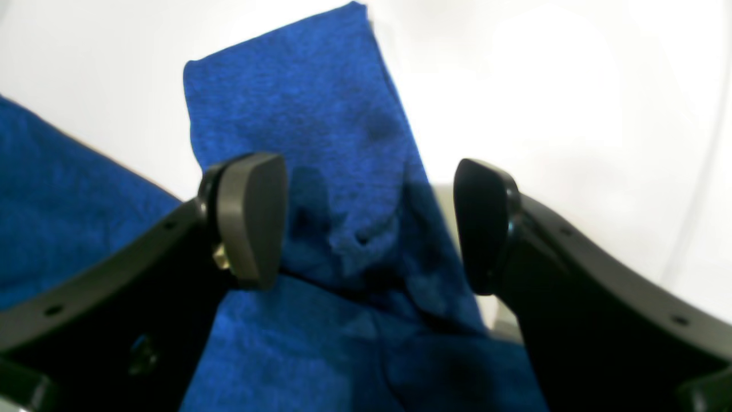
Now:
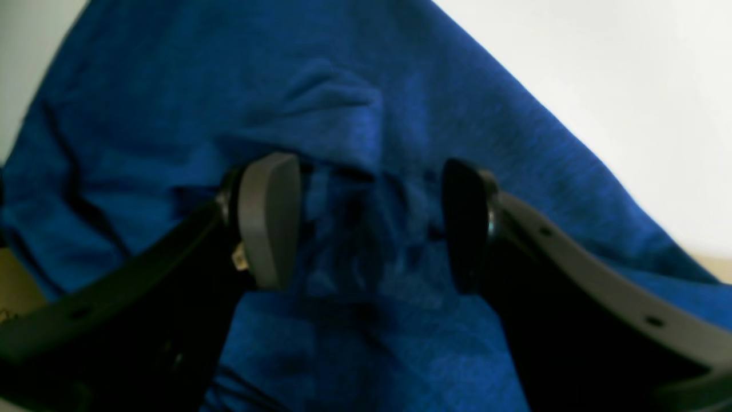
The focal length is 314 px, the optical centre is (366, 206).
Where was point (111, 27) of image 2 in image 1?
out of view
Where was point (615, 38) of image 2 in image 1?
[128, 98]
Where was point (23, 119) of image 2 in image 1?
out of view
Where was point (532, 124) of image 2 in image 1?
[116, 175]
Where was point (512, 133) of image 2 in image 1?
[110, 185]
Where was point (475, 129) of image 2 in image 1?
[94, 192]
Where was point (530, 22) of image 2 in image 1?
[90, 109]
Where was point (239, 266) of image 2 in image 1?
on the gripper
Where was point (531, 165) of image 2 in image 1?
[126, 202]
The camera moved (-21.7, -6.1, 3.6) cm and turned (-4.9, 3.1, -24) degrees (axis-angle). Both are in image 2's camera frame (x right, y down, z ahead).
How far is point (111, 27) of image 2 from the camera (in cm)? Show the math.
In image 1: out of view, so can't triangulate
Estimated depth ≈ 21.6 cm
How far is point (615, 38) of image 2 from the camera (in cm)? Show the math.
In image 1: (128, 98)
Lens distortion: small
Corrected for the turn = (128, 98) rotated by (4.9, -3.1, 24) degrees = (165, -38)
Disparity in x = 165 − 615 = -450 px
Pixels from centre = 165 − 366 = -201 px
Depth = (focal length × move right − pixels from centre × move ahead) ÷ disparity = (314 × (-21.7) − (-201) × 3.6) ÷ (-450) = (-6813.8 − (-723.6)) ÷ (-450) = -6090.2 ÷ (-450) = 13.5 cm
